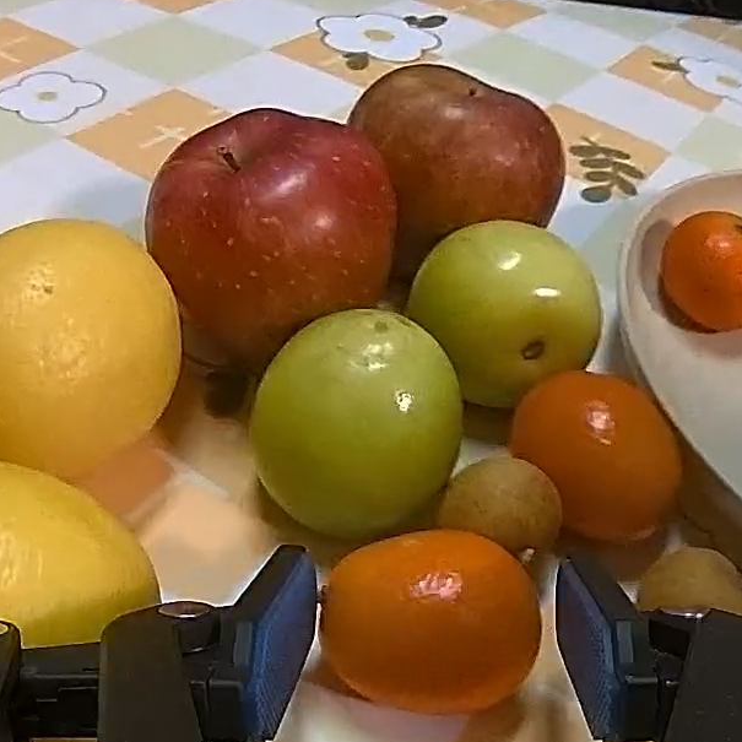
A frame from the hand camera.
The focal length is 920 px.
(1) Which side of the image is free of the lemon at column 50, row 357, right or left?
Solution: right
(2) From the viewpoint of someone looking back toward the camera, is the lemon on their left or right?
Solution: right
